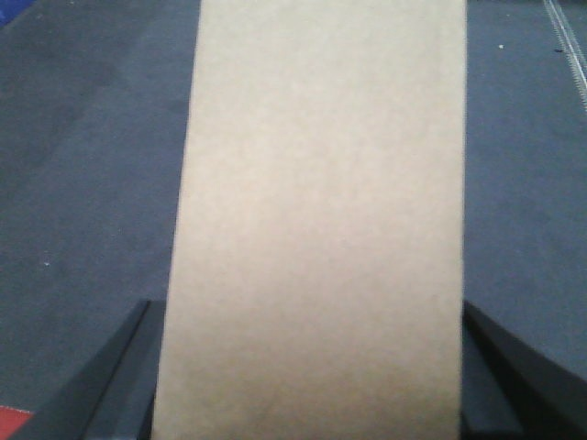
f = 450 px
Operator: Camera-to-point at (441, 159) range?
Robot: About 0.080m.
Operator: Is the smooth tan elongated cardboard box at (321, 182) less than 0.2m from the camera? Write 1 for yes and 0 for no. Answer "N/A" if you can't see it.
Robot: 1
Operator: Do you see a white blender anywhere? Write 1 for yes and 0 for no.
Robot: 0
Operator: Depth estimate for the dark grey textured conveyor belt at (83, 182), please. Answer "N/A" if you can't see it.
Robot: About 0.535m.
